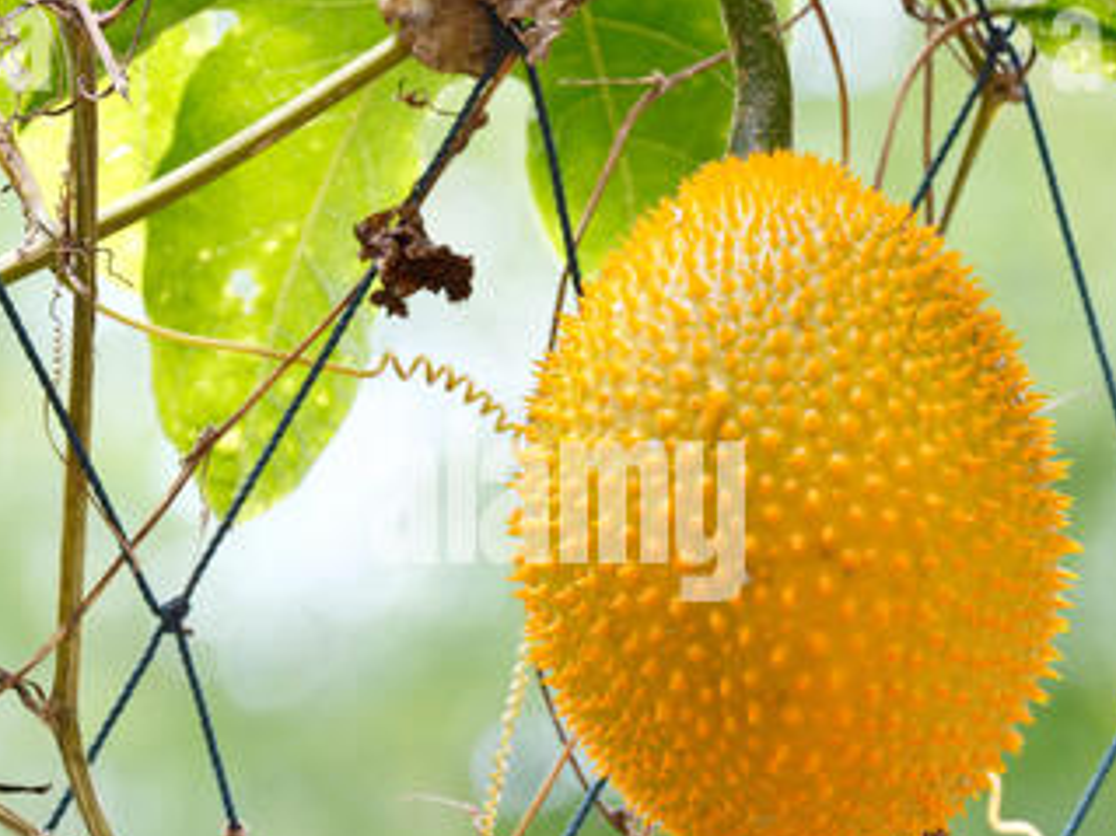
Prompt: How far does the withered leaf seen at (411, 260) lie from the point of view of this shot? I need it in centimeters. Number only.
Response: 51.2

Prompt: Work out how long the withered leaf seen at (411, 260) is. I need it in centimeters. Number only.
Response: 2.4

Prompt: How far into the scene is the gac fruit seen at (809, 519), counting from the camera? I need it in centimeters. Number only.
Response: 44.0

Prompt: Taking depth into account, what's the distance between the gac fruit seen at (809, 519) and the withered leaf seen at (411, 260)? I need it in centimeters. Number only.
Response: 11.0

